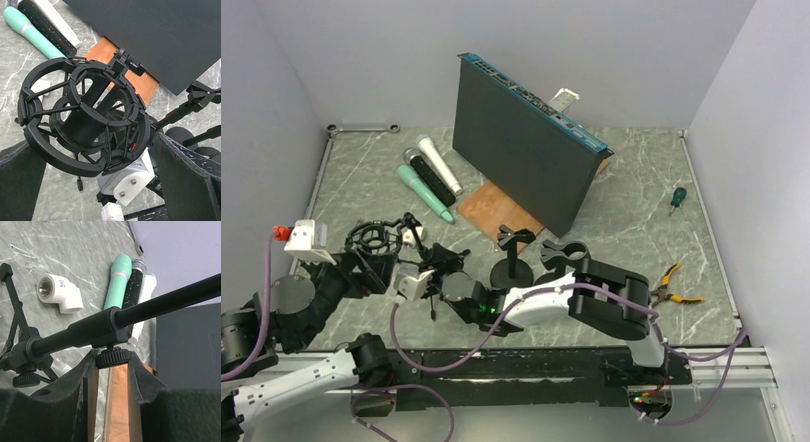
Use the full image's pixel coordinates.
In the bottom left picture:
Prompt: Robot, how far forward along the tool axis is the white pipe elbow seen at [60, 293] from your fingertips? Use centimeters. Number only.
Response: 12.2

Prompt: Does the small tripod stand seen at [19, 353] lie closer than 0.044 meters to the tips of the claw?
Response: No.

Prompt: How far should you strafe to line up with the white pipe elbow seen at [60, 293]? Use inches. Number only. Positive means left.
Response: +2.9

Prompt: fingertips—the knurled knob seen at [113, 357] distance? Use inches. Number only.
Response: 0.9

